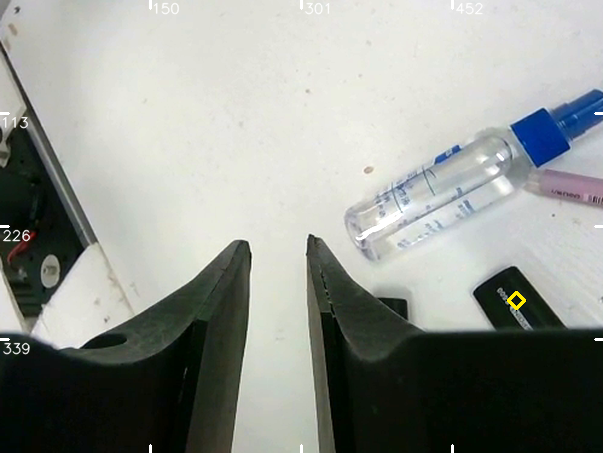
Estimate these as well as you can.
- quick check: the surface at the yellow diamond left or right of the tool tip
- right
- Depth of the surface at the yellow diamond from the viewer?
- 21 cm
